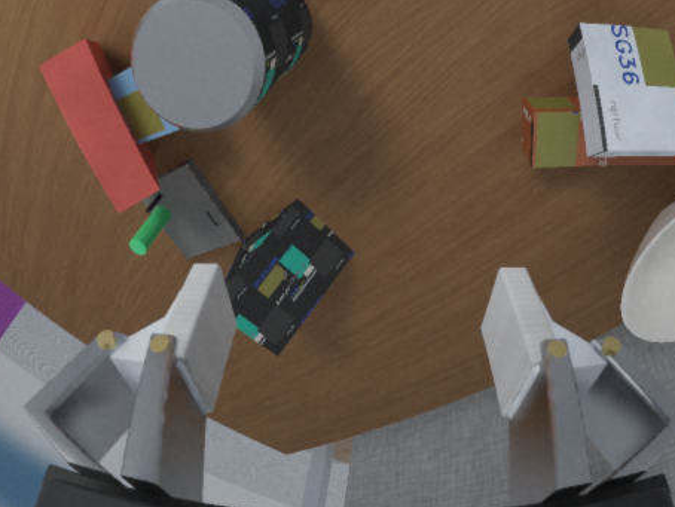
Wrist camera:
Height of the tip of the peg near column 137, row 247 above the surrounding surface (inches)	2
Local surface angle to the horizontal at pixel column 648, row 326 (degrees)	56
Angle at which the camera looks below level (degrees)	48
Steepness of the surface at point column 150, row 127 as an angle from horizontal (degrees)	0
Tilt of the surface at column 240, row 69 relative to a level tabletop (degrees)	0
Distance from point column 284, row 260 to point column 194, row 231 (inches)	4
